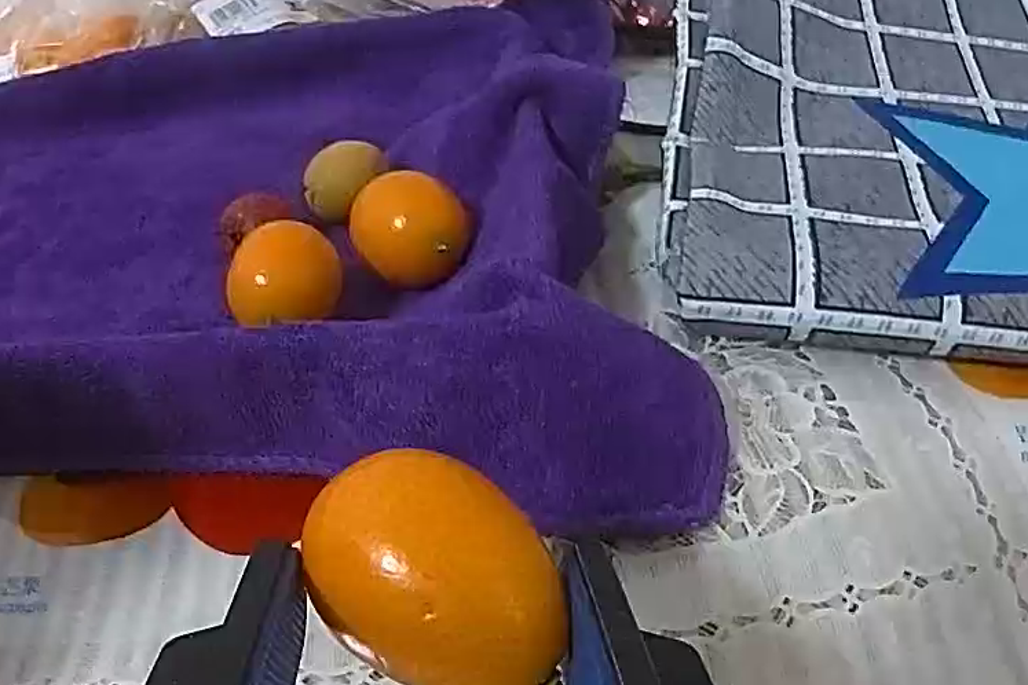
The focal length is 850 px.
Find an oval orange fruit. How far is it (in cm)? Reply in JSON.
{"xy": [432, 578], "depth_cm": 10.7}
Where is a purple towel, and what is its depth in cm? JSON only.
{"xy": [51, 317], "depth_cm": 25.5}
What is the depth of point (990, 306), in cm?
17.8
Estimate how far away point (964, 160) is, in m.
0.230
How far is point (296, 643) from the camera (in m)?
0.109
